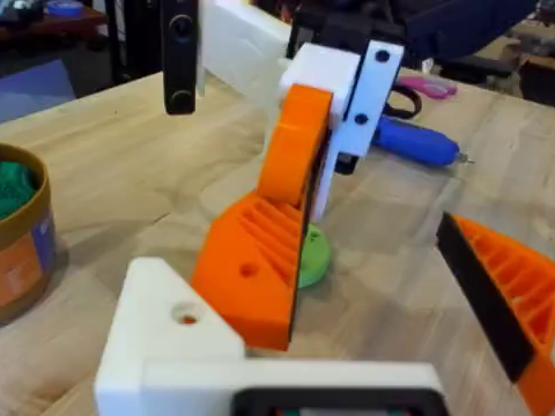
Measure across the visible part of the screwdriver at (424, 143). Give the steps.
Actual size ≈ 4.4 cm
Opposite edges: (418, 162), (429, 130)
Apparent size = √((429 − 418)² + (162 − 130)²) = 34 px
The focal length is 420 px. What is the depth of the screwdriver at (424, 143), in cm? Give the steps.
Distance = focal length × actual size / apparent size = 420 × 4.4 / 34 = 54.4 cm
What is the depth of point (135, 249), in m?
0.412
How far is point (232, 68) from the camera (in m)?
0.314
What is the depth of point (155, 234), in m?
0.432
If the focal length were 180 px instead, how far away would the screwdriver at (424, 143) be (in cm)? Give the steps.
Distance = focal length × actual size / apparent size = 180 × 4.4 / 34 = 23.3 cm
